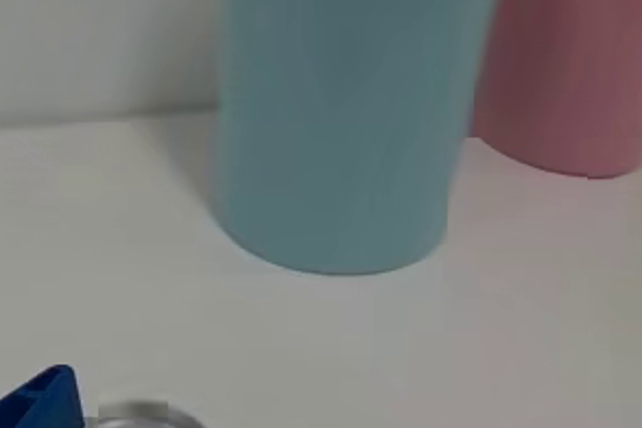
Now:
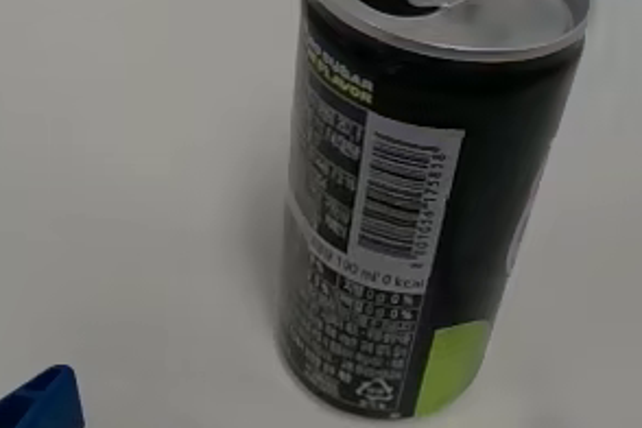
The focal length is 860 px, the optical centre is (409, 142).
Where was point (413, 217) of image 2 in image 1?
out of view
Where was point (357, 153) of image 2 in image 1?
out of view
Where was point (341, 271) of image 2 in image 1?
out of view
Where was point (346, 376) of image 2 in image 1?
out of view
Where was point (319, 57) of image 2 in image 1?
out of view
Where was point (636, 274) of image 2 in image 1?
out of view
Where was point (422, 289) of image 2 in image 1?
out of view
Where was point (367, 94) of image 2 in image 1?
out of view
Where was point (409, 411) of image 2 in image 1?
out of view
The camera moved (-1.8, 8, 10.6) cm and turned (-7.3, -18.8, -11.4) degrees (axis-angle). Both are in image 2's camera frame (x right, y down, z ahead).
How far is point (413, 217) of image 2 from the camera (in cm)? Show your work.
In image 1: out of view, so can't triangulate
Estimated depth ≈ 15.7 cm
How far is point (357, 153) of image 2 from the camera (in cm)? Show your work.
In image 1: out of view, so can't triangulate
Estimated depth ≈ 15.2 cm
